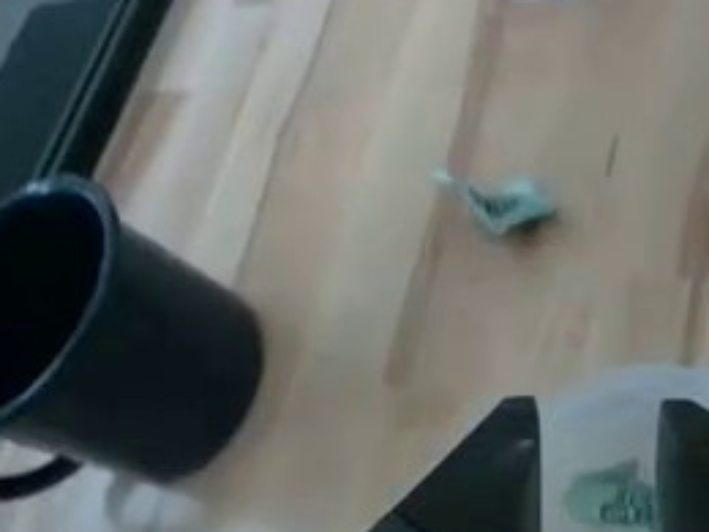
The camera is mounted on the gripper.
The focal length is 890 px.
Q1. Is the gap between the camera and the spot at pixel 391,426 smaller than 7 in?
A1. Nope

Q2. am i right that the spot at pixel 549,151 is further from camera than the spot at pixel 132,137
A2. Nope

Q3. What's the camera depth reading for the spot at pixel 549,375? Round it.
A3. 12 in

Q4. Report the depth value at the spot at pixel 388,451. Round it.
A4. 13 in

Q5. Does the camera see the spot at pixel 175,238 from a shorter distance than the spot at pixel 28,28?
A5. Yep

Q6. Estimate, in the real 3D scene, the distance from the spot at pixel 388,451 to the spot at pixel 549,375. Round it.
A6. 3 in

